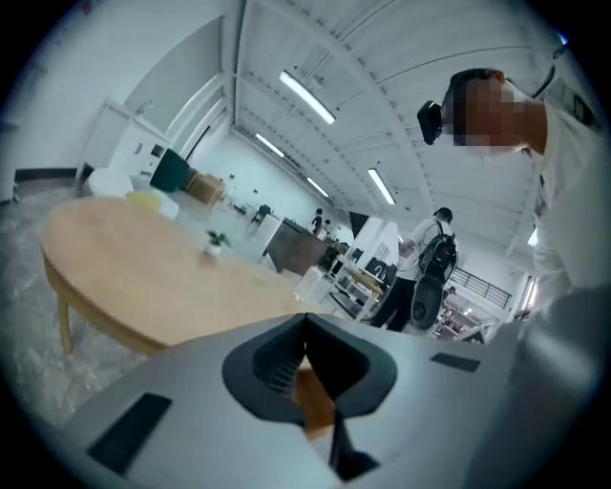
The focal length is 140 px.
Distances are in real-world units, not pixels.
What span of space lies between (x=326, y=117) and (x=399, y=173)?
75.30 inches

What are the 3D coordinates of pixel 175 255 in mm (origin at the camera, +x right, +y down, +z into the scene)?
(-398, 37, 352)

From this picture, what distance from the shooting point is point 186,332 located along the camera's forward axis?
7.78 inches

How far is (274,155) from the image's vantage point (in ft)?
14.54

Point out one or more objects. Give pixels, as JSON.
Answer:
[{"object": "person", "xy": [407, 266]}, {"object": "table", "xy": [144, 267]}]

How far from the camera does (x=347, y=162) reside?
11.609 ft

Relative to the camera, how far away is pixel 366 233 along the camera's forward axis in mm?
5268

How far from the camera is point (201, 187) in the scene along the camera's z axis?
3.00 m

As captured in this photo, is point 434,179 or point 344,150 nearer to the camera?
point 434,179

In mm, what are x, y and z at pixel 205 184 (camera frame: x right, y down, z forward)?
(-2469, -1452, 3014)

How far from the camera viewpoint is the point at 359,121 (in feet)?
6.77

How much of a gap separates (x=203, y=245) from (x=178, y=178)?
104.35 inches

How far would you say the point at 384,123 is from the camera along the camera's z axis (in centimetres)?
178.6

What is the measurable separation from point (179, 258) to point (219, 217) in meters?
3.12

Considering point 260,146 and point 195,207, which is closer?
point 195,207

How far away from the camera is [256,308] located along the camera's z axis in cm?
40.5

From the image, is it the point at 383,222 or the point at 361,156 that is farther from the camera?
the point at 383,222

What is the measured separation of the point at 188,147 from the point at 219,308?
4.45 meters
